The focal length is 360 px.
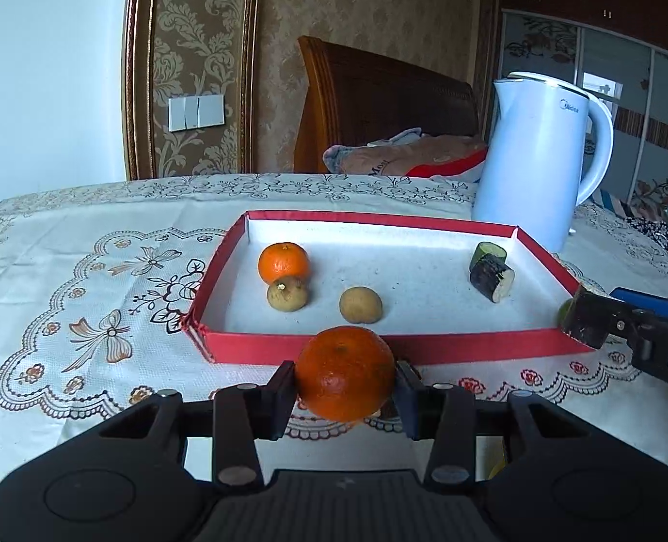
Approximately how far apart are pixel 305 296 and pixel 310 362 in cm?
14.2

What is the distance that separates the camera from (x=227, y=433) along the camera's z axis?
0.075 m

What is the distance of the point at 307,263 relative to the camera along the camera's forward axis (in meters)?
0.298

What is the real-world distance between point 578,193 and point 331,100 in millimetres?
963

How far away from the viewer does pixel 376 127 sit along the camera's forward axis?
1417mm

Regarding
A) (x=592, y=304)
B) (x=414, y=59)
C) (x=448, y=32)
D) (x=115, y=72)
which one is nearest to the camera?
(x=592, y=304)

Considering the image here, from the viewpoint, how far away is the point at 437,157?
1354mm

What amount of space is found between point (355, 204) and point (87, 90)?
0.723 meters

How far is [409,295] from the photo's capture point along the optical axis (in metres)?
0.311

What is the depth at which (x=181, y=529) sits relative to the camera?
0.140 ft

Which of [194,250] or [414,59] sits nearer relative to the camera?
[194,250]

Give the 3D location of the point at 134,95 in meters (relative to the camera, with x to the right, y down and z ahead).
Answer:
(-0.481, -0.426, 0.704)

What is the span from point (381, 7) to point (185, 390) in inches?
69.22

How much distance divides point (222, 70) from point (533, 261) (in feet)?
3.056

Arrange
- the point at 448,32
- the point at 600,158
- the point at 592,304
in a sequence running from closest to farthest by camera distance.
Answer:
the point at 592,304 < the point at 600,158 < the point at 448,32

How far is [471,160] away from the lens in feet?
5.050

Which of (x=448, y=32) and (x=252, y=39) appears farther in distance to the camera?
(x=448, y=32)

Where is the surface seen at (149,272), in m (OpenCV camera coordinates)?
(-0.178, 0.000, 0.318)

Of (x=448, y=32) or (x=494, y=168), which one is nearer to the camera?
(x=494, y=168)

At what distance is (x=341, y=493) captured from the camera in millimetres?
54

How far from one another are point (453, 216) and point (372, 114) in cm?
103.5

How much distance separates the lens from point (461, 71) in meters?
2.266

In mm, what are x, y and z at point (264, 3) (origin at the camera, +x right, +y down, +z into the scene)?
(-229, -861, 920)
